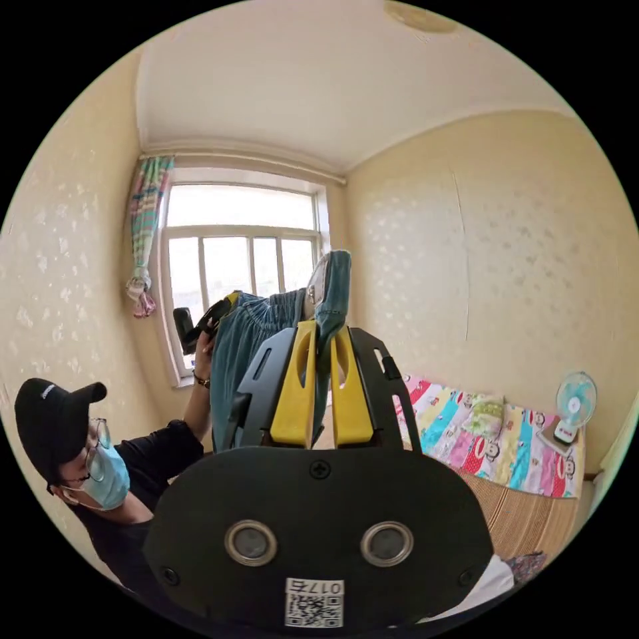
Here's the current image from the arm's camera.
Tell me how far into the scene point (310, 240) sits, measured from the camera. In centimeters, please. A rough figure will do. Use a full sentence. Point (310, 240) sits 204 cm from the camera.
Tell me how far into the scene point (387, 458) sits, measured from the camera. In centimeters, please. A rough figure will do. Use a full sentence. Point (387, 458) is at a depth of 5 cm.
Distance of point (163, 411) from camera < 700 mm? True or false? False.
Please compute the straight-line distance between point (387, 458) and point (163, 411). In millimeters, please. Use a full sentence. A string stretched from point (387, 458) to point (163, 411) would measure 1918 mm.
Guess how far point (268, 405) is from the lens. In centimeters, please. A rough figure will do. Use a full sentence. The range from the camera to point (268, 405) is 7 cm.
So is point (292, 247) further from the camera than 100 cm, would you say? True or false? True.
